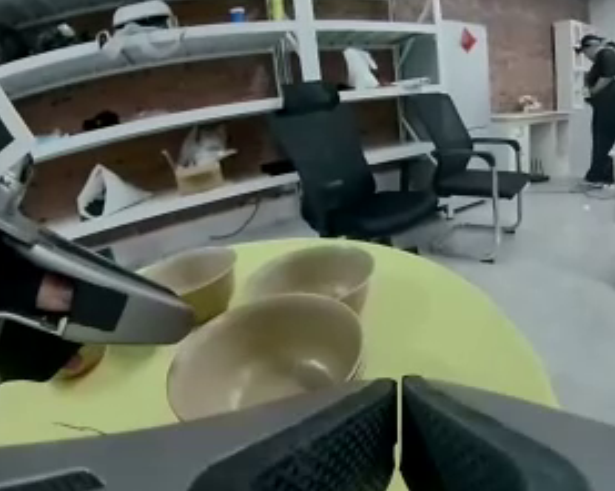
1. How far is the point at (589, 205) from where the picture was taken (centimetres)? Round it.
210 cm
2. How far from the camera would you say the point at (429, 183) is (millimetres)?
1872 mm
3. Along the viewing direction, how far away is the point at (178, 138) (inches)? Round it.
90 in
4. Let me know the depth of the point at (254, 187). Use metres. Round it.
1.94 m
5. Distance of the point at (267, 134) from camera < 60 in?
no
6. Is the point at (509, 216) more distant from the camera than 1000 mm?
yes
